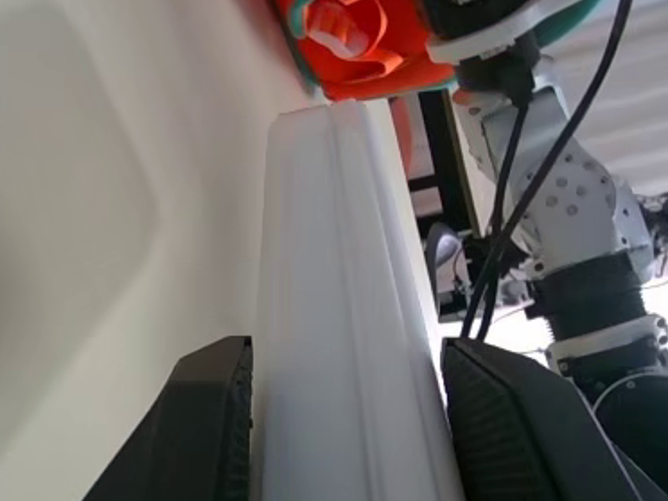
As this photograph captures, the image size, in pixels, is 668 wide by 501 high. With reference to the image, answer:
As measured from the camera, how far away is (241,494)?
72 millimetres

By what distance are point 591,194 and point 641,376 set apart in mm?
101

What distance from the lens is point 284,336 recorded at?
0.347 feet

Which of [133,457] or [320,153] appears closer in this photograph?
[133,457]

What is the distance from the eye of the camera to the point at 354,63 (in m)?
0.490

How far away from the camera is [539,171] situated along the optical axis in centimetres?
37.9

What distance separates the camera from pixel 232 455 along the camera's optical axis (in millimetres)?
68

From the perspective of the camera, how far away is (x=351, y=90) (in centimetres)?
50.3

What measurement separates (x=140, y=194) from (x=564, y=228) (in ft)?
0.794

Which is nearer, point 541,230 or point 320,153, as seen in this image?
point 320,153

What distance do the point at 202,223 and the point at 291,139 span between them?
13.7cm

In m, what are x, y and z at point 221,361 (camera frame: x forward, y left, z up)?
(0.084, 0.014, -0.013)

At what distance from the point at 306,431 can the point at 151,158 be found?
0.664 ft

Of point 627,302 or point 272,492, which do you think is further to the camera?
point 627,302

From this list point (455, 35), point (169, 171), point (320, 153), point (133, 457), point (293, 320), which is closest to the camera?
point (133, 457)

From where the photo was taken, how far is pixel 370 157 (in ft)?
0.512

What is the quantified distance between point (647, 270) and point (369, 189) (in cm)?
29.4

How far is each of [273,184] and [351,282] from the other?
4.3 cm

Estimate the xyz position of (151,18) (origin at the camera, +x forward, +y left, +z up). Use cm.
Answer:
(29.2, 7.4, 9.4)

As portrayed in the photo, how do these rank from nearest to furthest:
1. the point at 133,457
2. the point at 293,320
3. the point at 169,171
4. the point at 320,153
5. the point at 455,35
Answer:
the point at 133,457 → the point at 293,320 → the point at 320,153 → the point at 169,171 → the point at 455,35

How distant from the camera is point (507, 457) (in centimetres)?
7.0

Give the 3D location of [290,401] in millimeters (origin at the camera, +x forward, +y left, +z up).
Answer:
(93, 6, -20)

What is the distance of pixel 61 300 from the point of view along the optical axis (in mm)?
195
